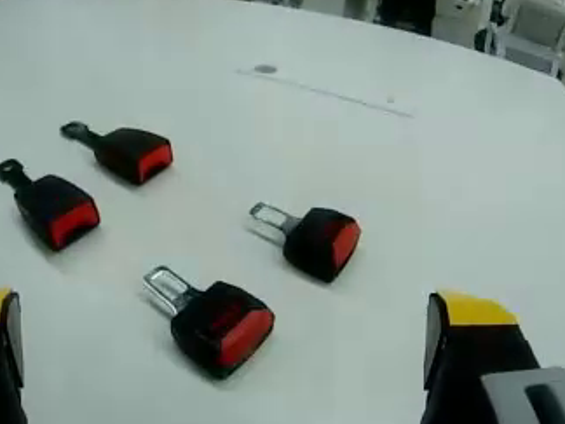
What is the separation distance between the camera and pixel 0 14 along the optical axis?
93.4 centimetres

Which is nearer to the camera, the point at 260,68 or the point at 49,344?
the point at 49,344

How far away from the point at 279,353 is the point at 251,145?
243 mm

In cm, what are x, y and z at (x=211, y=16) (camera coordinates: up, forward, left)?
(54.1, 90.9, 18.4)

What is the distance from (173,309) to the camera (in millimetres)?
224

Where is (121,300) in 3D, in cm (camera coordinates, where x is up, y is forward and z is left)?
(-6.3, 22.6, 10.4)

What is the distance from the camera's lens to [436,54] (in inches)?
32.75

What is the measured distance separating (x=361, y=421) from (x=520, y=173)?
15.23 inches

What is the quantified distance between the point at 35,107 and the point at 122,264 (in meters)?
0.33

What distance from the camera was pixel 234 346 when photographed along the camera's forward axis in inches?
7.63

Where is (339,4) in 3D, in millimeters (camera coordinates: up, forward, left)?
(1990, 3208, -640)

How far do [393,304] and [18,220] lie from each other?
1.010 feet

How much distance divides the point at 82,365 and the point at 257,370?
0.337 feet

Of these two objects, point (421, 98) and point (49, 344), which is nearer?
point (49, 344)

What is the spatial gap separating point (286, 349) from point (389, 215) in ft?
0.54

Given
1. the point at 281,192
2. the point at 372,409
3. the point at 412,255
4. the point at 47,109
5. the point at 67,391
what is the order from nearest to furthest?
the point at 67,391, the point at 372,409, the point at 412,255, the point at 281,192, the point at 47,109

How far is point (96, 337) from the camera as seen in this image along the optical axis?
0.661 ft

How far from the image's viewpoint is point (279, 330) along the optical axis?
0.23 metres

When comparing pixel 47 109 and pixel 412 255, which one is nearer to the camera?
pixel 412 255

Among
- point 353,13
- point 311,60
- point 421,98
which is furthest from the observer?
point 353,13

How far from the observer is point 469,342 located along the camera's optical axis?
0.221 feet

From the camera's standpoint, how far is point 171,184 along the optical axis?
0.33m

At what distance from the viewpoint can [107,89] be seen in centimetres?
47.4
